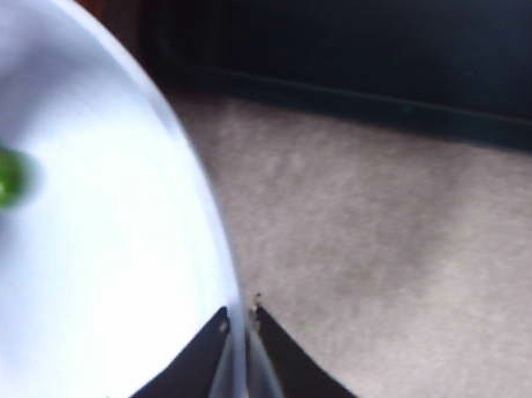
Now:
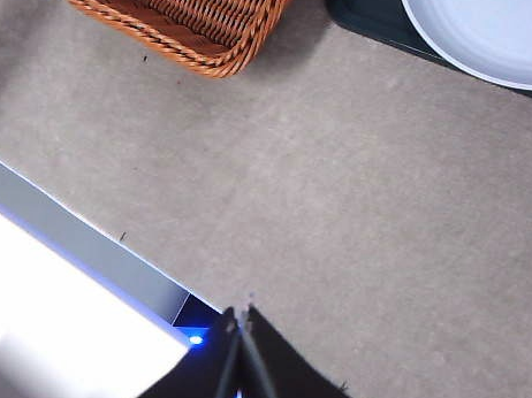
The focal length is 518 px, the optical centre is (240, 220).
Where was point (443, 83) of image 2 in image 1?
[355, 152]
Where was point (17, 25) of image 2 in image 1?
out of view
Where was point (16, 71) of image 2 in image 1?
out of view
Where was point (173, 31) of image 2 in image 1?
out of view
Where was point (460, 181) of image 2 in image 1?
[422, 318]
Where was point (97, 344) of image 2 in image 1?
out of view
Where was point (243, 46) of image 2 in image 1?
hidden
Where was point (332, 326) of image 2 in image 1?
out of view
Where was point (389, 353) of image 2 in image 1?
out of view
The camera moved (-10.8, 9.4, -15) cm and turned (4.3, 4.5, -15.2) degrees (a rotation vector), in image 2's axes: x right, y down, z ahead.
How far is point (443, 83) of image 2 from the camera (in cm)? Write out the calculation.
In image 1: (355, 152)
Lens distortion: small
With the camera's turn undone = (355, 152) rotated by (-4.3, -4.5, 15.2) degrees = (321, 218)
Disparity in y = 218 - 83 = 135 px
Pixels from centre = 218 - 220 = -2 px
Depth = (focal length * move down - pixels from centre * move ahead) / disparity = (518 * 9.4 - (-2) * (-15)) / 135 = (4869.2 - 30) / 135 = 4839.2 / 135 = 35.8 cm
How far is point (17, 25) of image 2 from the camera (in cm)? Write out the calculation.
In image 1: out of view, so can't triangulate
Depth: about 51.0 cm
